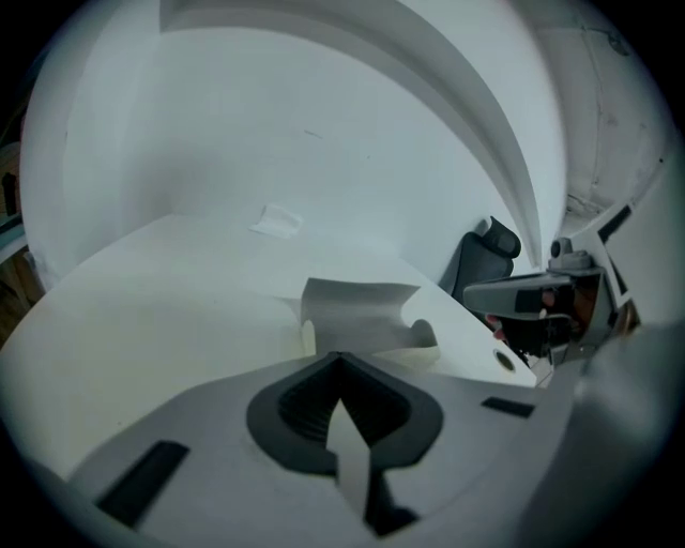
Query: From the camera's viewpoint, is the point at <395, 244> closer in than the point at <358, 276>?
Result: no
Query: please estimate depth for the point at <212, 338>
Result: The range from the camera to the point at <212, 338> is 0.122 m.
Query: depth from camera for the point at <463, 374>
Result: The depth of the point at <463, 374> is 0.178 m.
Query: Need to know the nearer one: the point at <234, 265> or the point at <244, 367>.
Result: Between the point at <234, 265> and the point at <244, 367>, the one more in the foreground is the point at <244, 367>.
Query: distance from camera to the point at <264, 147>?
Result: The depth of the point at <264, 147> is 0.329 m.
Query: How far apart, point to point, are the point at <212, 338> and the point at <358, 276>?
Result: The estimated distance from the point at <358, 276> to the point at <212, 338> is 0.280 m.
